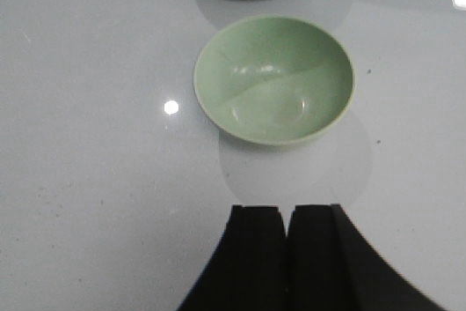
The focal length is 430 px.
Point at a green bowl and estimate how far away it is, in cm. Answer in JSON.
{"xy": [274, 75], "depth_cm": 43.8}
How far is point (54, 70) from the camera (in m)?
0.426
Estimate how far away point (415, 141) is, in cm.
40.4
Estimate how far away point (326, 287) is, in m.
0.085
